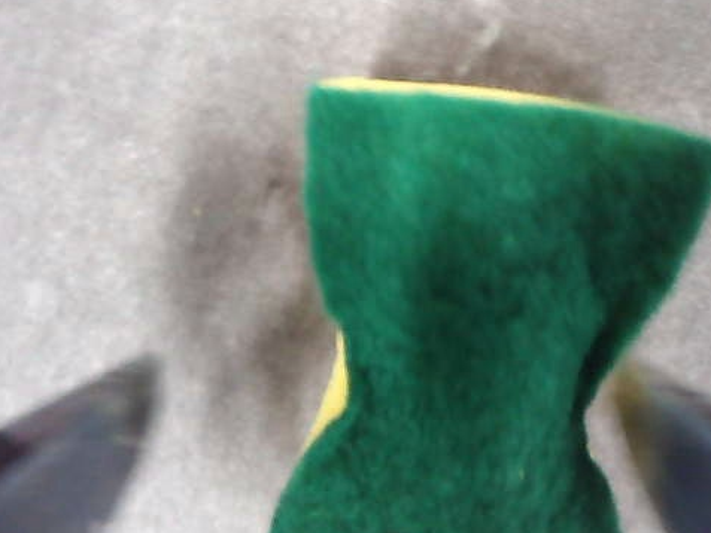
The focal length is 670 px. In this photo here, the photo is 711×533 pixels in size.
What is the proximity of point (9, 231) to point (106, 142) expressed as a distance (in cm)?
2.8

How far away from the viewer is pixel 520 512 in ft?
0.356

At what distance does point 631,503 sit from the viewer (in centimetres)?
14.3

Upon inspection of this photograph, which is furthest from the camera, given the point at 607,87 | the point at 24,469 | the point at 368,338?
the point at 607,87

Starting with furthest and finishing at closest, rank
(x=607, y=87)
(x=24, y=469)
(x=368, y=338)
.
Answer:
(x=607, y=87)
(x=368, y=338)
(x=24, y=469)

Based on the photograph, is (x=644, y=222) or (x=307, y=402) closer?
(x=644, y=222)

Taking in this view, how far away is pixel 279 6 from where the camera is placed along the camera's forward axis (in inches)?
5.39

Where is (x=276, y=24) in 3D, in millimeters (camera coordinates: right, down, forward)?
(-16, -50, 137)

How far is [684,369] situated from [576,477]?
0.153 feet

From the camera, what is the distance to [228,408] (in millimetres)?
147

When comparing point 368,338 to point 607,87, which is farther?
point 607,87

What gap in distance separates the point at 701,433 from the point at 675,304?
42 mm

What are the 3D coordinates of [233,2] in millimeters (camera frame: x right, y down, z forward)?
(-25, -54, 137)

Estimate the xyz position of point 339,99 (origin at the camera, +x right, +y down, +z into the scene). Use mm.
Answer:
(-3, -27, 106)

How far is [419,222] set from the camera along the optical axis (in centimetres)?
10.4

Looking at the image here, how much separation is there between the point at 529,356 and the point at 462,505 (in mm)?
27

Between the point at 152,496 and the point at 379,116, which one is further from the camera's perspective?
the point at 152,496

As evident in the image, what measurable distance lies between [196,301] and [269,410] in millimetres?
28

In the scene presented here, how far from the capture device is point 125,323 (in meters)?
0.147

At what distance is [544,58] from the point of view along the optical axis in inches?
5.28

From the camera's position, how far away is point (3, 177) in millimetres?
145

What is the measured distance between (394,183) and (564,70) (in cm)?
5.5

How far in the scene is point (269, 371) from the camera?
0.145 m
